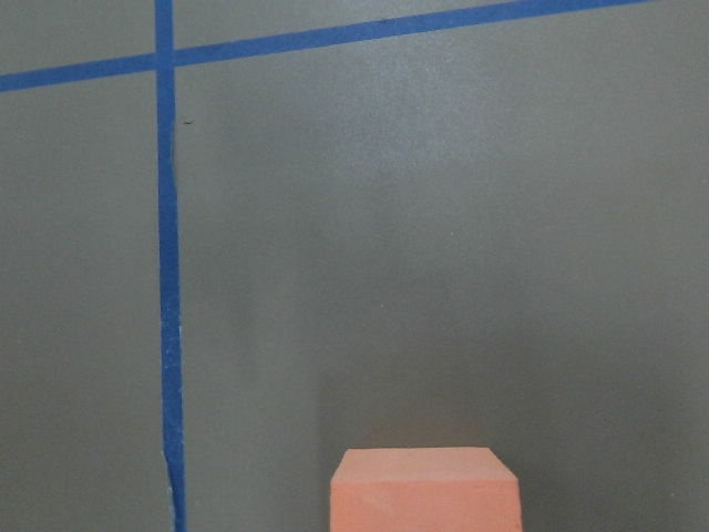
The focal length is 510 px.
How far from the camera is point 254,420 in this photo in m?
0.237

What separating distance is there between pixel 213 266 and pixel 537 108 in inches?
7.00

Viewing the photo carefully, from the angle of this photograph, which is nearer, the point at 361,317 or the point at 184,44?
the point at 361,317

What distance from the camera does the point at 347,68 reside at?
0.865ft

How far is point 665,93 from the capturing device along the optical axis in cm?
24.8

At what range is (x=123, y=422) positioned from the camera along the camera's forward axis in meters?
0.242

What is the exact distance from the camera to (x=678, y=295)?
23.1 cm

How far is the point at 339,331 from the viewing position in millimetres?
241

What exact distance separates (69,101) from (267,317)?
0.531 feet

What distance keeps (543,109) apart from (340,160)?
0.103 meters

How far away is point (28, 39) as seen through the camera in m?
0.283

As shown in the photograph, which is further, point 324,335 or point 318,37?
point 318,37

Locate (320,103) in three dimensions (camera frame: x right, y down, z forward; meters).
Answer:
(-0.017, -0.082, 0.262)

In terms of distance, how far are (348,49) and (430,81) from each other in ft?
0.152

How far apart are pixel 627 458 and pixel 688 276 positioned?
0.086 metres

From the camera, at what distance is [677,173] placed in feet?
0.790

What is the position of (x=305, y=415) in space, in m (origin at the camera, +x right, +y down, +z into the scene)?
(-0.023, 0.070, 0.236)

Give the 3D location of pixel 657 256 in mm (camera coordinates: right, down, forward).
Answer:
(139, -3, 235)

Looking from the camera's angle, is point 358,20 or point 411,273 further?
point 358,20

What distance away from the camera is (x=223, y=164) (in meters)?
0.260

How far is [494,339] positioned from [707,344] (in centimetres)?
9.3
